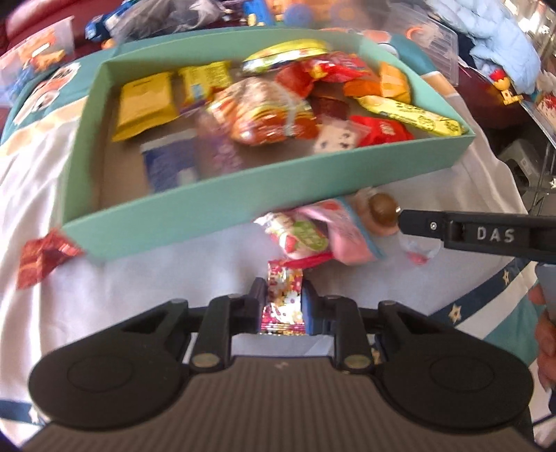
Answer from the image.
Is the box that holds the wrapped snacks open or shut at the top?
The box is open at the top.
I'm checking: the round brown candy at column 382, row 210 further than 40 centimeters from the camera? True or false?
false
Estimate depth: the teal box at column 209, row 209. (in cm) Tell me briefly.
16.0 centimeters from the camera.
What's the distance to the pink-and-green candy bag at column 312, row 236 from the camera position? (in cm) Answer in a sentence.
The pink-and-green candy bag at column 312, row 236 sits about 17.0 centimeters away.
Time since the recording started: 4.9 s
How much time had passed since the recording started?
4.9 s had passed since the recording started.
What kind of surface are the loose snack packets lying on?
A white surface with coloured stripes
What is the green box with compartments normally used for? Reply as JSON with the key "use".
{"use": "storing and sorting small items"}
